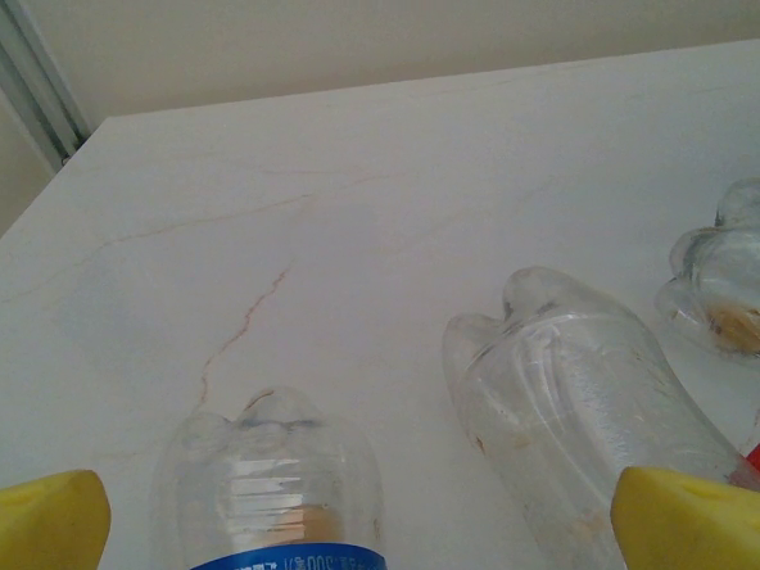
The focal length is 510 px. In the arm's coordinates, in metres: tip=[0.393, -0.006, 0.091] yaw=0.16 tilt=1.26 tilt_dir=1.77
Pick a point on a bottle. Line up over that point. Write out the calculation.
Bottle: at (307, 546)
Spot straight below the gripper: (376, 558)
Error right in the picture: about -0.014 m
Error up in the picture: about 0.000 m
Picture right, in the arm's axes = (cos(yaw), sin(yaw)) = (cos(0.16), sin(0.16)) = (0.987, 0.159)
Picture up, in the arm's axes = (-sin(yaw), cos(yaw)) = (-0.159, 0.987)
Move = error right * picture right + error up * picture up = -0.014 * (0.987, 0.159) + 0.000 * (-0.159, 0.987) = (-0.014, -0.002) m
New position = tip + move = (0.393, -0.006) + (-0.014, -0.002) = (0.379, -0.008) m
Length of the move = sqrt((-0.014)^2 + (-0.002)^2) = 0.014 m
Lined up to begin with (within 0.02 m)? 0.014 < 0.02, so yes
